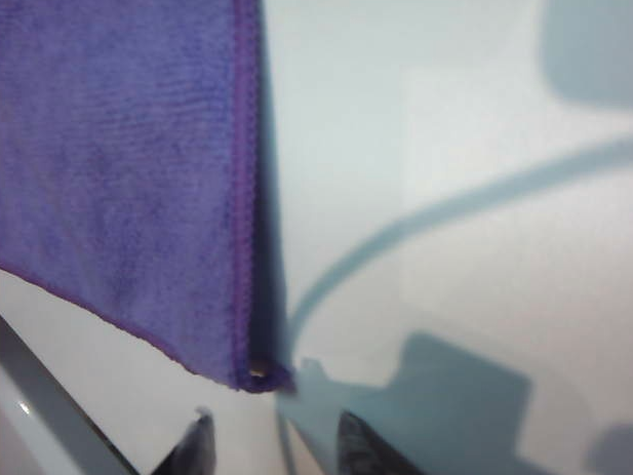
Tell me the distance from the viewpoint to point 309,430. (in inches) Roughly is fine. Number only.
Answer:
5
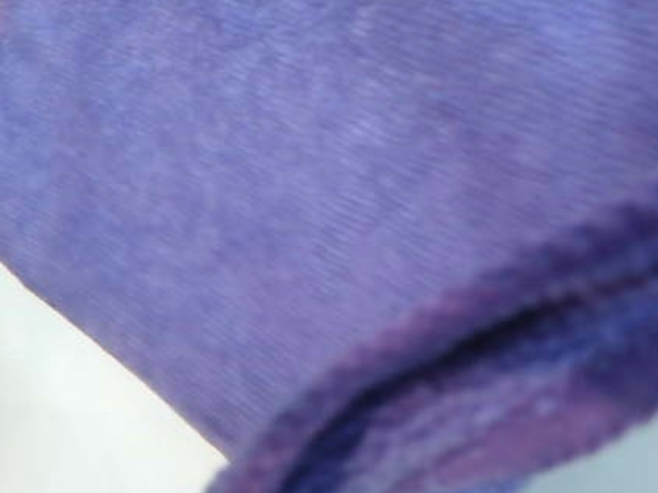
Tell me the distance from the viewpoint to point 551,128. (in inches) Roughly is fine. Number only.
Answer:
6
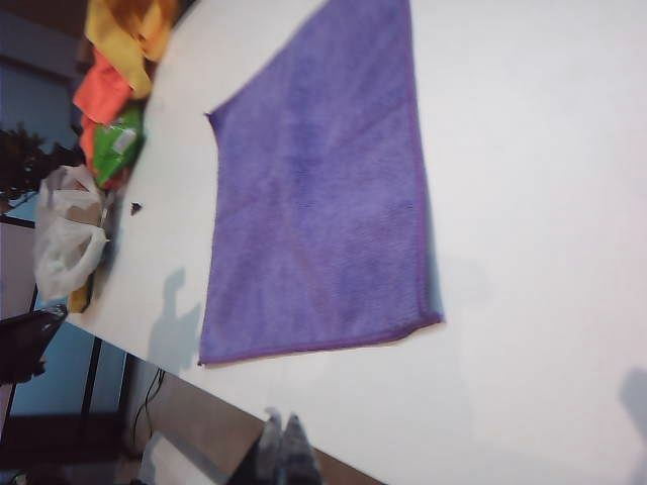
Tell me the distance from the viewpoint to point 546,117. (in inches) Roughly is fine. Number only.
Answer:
9
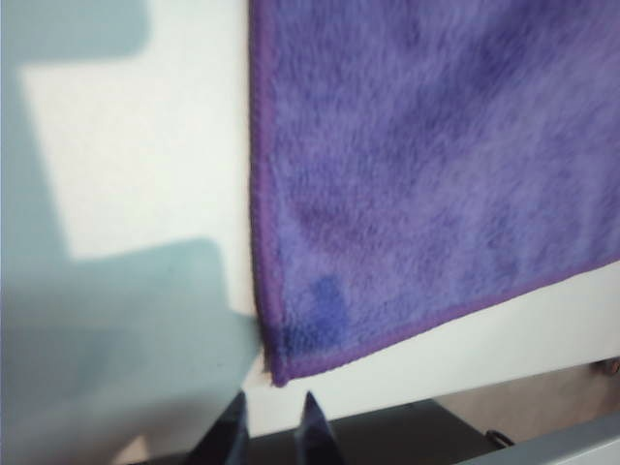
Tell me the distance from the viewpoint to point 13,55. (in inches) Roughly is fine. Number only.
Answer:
3
